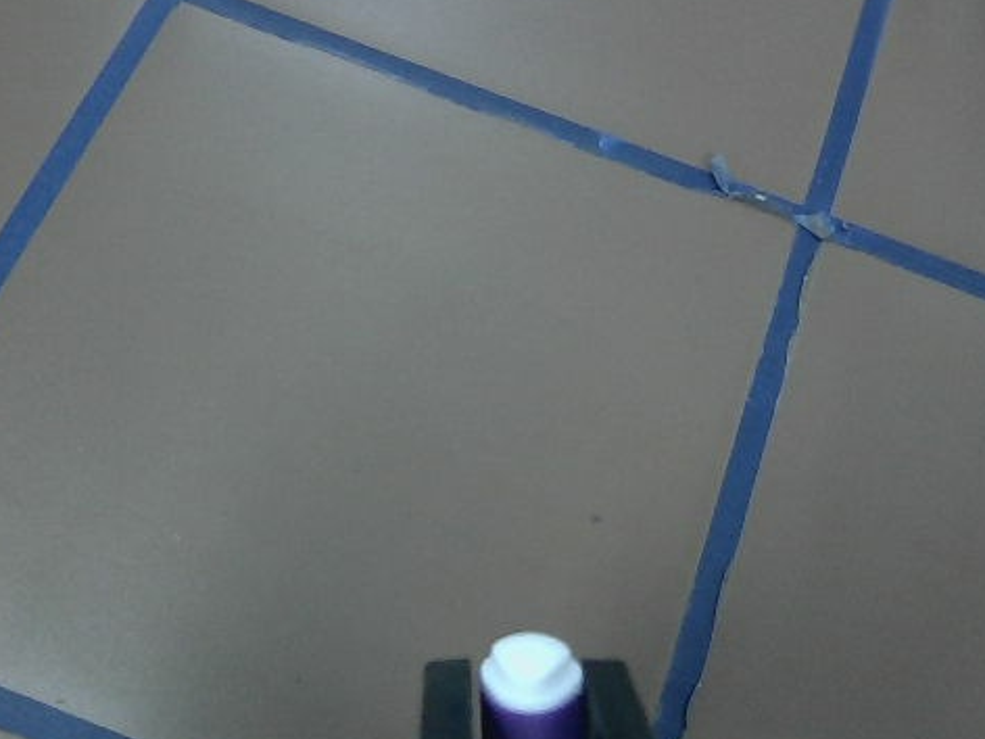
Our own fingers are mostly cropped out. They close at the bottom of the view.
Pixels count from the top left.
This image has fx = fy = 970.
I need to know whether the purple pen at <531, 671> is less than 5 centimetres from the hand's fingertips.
yes
